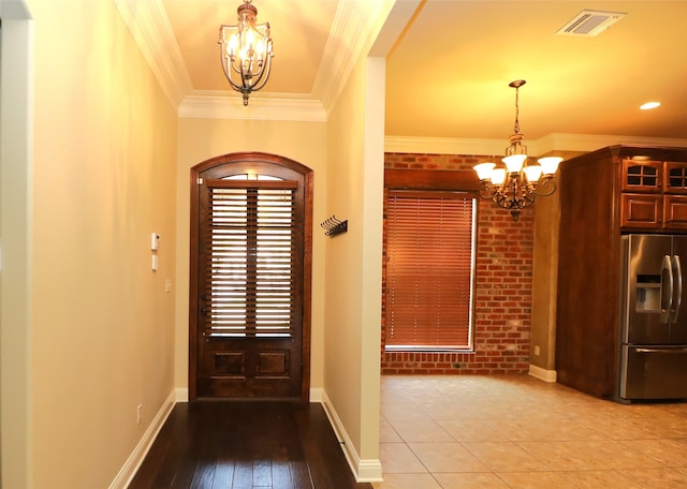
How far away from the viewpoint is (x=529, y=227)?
19.0 ft

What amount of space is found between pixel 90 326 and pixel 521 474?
8.85 feet

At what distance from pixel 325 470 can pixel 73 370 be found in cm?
171

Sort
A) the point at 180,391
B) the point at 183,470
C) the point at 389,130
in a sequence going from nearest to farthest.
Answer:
the point at 183,470 → the point at 180,391 → the point at 389,130

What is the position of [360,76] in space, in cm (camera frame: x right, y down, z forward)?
(11, -110, 306)

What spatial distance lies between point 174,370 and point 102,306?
223 cm

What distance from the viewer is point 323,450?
332 centimetres

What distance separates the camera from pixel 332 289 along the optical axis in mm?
4109

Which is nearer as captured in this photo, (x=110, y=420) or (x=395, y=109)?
(x=110, y=420)

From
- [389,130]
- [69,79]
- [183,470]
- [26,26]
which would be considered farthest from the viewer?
[389,130]

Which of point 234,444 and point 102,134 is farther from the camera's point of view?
point 234,444

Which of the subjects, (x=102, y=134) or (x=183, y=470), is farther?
(x=183, y=470)

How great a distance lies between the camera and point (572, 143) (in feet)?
17.7

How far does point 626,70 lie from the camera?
3570 millimetres

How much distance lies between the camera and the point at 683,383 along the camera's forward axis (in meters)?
4.68

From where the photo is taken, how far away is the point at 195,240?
14.6 feet

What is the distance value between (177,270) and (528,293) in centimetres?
413

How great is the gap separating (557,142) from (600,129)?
1.46 feet

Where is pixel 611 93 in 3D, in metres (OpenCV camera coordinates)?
(2.34, -1.32, 4.06)

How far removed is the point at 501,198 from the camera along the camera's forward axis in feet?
13.3

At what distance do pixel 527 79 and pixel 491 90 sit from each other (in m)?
0.33

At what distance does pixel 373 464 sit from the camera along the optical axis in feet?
9.34

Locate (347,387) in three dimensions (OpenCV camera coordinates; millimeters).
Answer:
(27, 1025, 3326)
